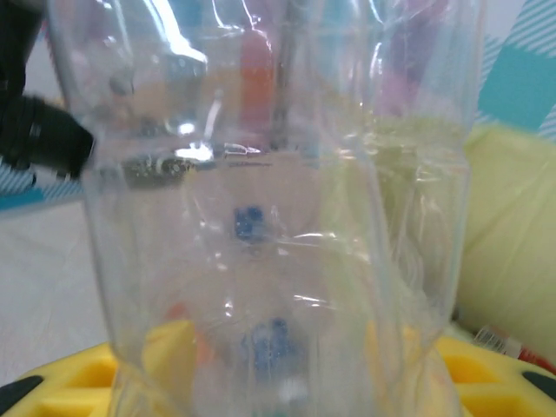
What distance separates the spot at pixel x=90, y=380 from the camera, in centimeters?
about 6.8 centimeters
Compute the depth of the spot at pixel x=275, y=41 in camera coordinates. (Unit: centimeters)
about 23.6 centimeters
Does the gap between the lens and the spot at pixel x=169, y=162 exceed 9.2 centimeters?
yes
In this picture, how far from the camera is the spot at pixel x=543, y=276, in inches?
about 13.4 inches
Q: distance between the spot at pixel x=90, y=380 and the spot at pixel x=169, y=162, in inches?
about 6.9 inches
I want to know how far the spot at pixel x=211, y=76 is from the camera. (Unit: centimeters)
about 24.6 centimeters
